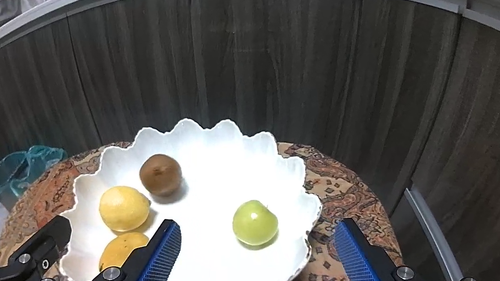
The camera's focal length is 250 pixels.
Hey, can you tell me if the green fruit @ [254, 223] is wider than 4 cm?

Yes.

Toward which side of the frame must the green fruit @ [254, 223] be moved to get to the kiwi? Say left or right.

left

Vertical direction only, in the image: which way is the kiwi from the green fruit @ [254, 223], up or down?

up

